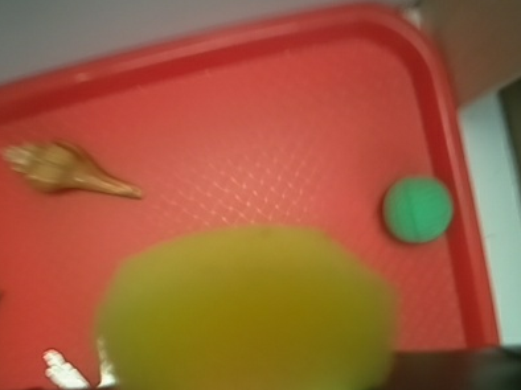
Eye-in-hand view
To put the red tray near (287, 119) where the green sponge is, should it go right or left in the photo?
A) right
B) left
A)
Looking at the gripper camera image, is the green sponge narrower than 2 centimeters?
A) No
B) Yes
A)
In screen terms, is the red tray near (287, 119) up or down from the green sponge?
A) down
B) up
B)
